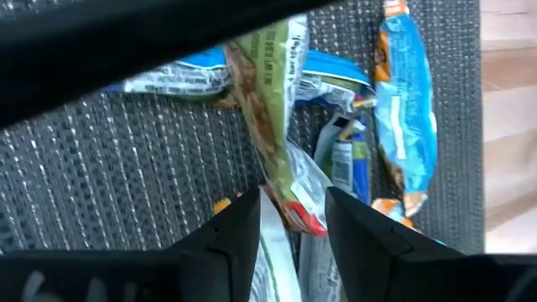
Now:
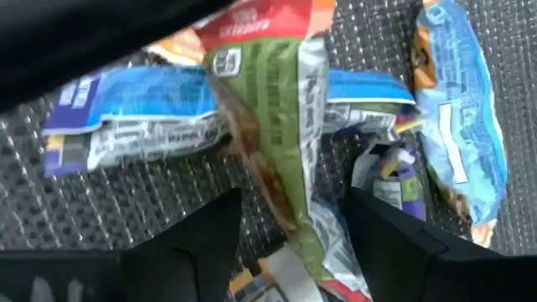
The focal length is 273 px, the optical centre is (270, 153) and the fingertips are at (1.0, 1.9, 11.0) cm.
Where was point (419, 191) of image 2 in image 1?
[366, 154]
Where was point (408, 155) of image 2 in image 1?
[360, 124]
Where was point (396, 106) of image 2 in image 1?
[354, 84]
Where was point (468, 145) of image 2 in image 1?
[410, 131]
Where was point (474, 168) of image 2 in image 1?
[412, 149]
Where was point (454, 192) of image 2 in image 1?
[395, 166]
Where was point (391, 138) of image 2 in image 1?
[349, 110]
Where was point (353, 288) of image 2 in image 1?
[310, 212]
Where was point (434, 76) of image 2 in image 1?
[389, 72]
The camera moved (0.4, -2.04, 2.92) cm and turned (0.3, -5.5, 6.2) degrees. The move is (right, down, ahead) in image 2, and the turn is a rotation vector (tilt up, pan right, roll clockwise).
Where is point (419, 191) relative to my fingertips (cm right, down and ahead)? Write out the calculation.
Same point in image 1: (366, 154)
Lens distortion: small
Without the rotation = (366, 154) rotated by (-0.3, 5.5, -6.2) degrees = (396, 143)
Disparity in y = 143 - 191 = -48 px
Pixels from centre = 143 - 153 = -10 px
Depth = (focal length · move down - pixels from centre · move ahead) / disparity = (273 · (-2.04) - (-10) · 2.92) / (-48) = (-556.92 - (-29.2)) / (-48) = -527.72 / (-48) = 11.0 cm
Right of the camera = (x - centre x) · depth / focal length = (419 - 270) · 11.0 / 273 = 6.0 cm
Down from the camera = (y - centre y) · depth / focal length = (191 - 153) · 11.0 / 273 = 1.5 cm
Offset = (right, down, depth) - fingertips = (6.0, 1.5, 11.0) - (1.0, 1.9, 11.0) = (5.0, -0.4, 0.0) cm
Would closing now pinch that exact spot? no
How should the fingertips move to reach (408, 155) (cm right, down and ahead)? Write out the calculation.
Same point in image 1: (360, 124)
Lens distortion: small
Without the rotation = (360, 124) rotated by (-0.3, 5.5, -6.2) degrees = (386, 113)
Disparity in y = 113 - 155 = -42 px
Pixels from centre = 113 - 153 = -40 px
Depth = (focal length · move down - pixels from centre · move ahead) / disparity = (273 · (-2.04) - (-40) · 2.92) / (-42) = (-556.92 - (-116.8)) / (-42) = -440.12 / (-42) = 10.5 cm
Right of the camera = (x - centre x) · depth / focal length = (408 - 270) · 10.5 / 273 = 5.3 cm
Down from the camera = (y - centre y) · depth / focal length = (155 - 153) · 10.5 / 273 = 0.1 cm
Offset = (right, down, depth) - fingertips = (5.3, 0.1, 10.5) - (1.0, 1.9, 11.0) = (4.3, -1.8, -0.5) cm
Would closing now pinch that exact spot? no
